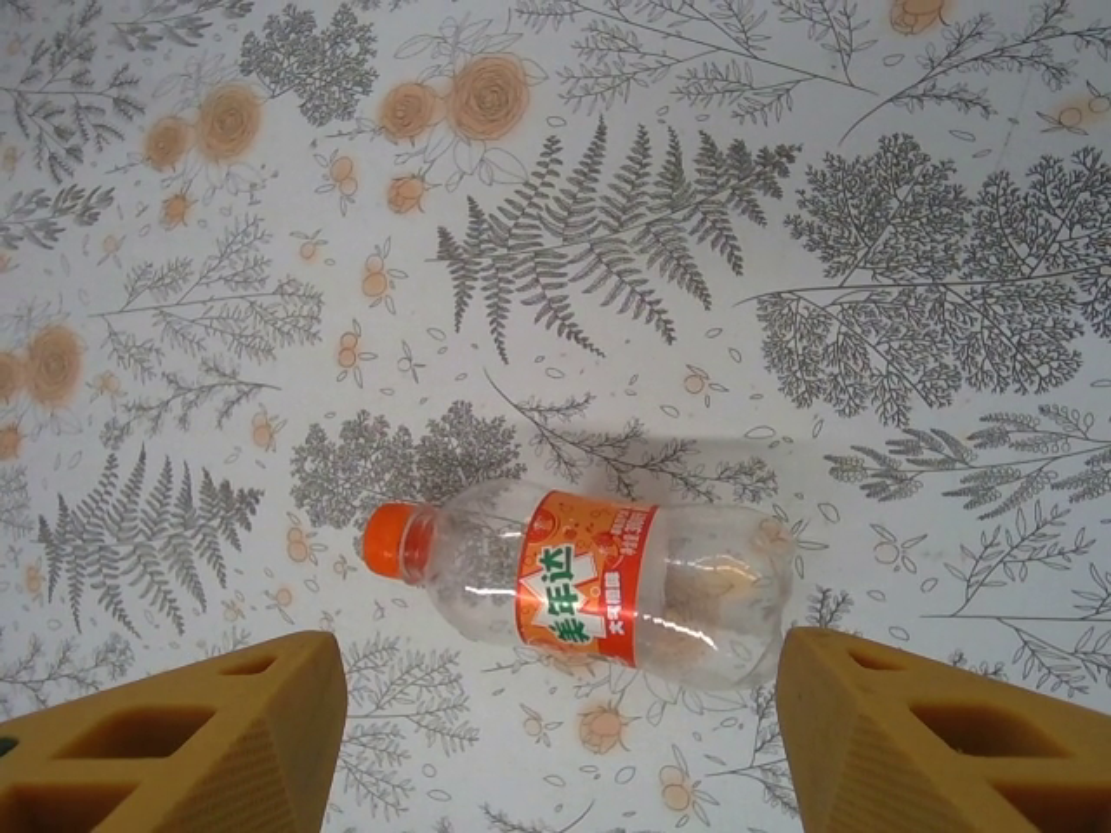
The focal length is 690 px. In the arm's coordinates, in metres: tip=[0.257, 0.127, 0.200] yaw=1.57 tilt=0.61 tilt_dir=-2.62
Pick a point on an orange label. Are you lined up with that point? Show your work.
Orange label: pixel (584, 545)
Where the gripper would land, going straight down: (714, 531)
Offset right in the picture ≈ -0.037 m
Offset up in the picture ≈ -0.001 m
Picture right, in the arm's axes = (cos(yaw), sin(yaw)) = (cos(1.57), sin(1.57)) = (0.001, 1.000)
Picture up, in the arm's axes = (-sin(yaw), cos(yaw)) = (-1.000, 0.001)
Move = offset right · picture right + offset up · picture up = -0.037 · (0.001, 1.000) + (-0.001) · (-1.000, 0.001) = (0.001, -0.037) m
Goal = tip + move = (0.257, 0.127) + (0.001, -0.037) = (0.258, 0.090) m
Length of the move = √(0.001² + (-0.037)²) = 0.037 m
Lined up (within 0.02 m)? 0.037 ≥ 0.02, so no
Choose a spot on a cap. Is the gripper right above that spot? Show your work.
Cap: pixel (384, 533)
Where the gripper would land, going straight down: (714, 531)
Offset right in the picture ≈ -0.121 m
Offset up in the picture ≈ 0.000 m
Picture right, in the arm's axes = (cos(yaw), sin(yaw)) = (cos(1.57), sin(1.57)) = (0.001, 1.000)
Picture up, in the arm's axes = (-sin(yaw), cos(yaw)) = (-1.000, 0.001)
Move = offset right · picture right + offset up · picture up = -0.121 · (0.001, 1.000) + 0.000 · (-1.000, 0.001) = (0.000, -0.121) m
Goal = tip + move = (0.257, 0.127) + (0.000, -0.121) = (0.257, 0.006) m
Length of the move = √(0.000² + (-0.121)²) = 0.121 m
Lined up (within 0.02 m)? 0.121 ≥ 0.02, so no
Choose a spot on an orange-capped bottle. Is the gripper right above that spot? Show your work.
Orange-capped bottle: pixel (669, 590)
Where the gripper would land, going straight down: (714, 531)
Offset right in the picture ≈ -0.012 m
Offset up in the picture ≈ -0.018 m
Picture right, in the arm's axes = (cos(yaw), sin(yaw)) = (cos(1.57), sin(1.57)) = (0.001, 1.000)
Picture up, in the arm's axes = (-sin(yaw), cos(yaw)) = (-1.000, 0.001)
Move = offset right · picture right + offset up · picture up = -0.012 · (0.001, 1.000) + (-0.018) · (-1.000, 0.001) = (0.018, -0.012) m
Goal = tip + move = (0.257, 0.127) + (0.018, -0.012) = (0.275, 0.115) m
Length of the move = √(0.018² + (-0.012)²) = 0.022 m
Lined up (within 0.02 m)? 0.022 ≥ 0.02, so no
